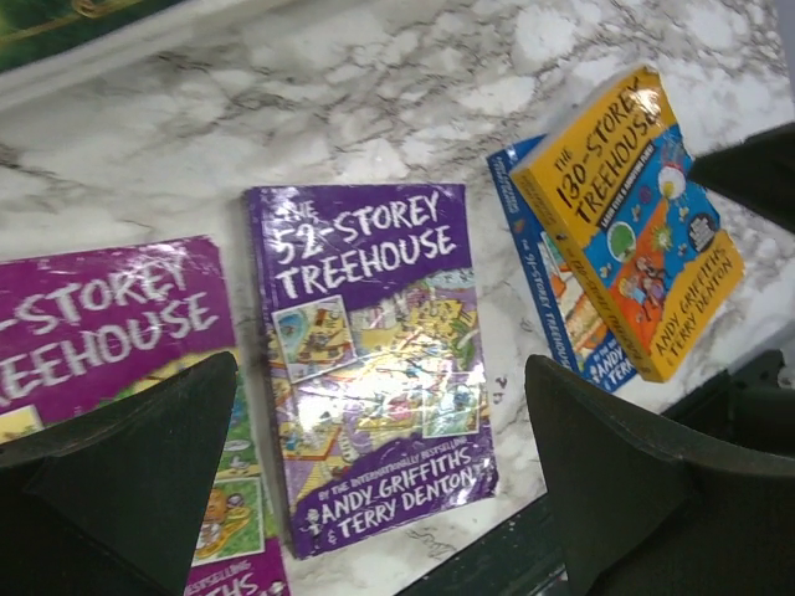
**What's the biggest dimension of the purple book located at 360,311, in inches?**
The physical length of the purple book located at 360,311 comes to roughly 7.6 inches.

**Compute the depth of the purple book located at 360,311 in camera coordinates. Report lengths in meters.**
The purple book located at 360,311 lies at roughly 0.273 meters from the camera.

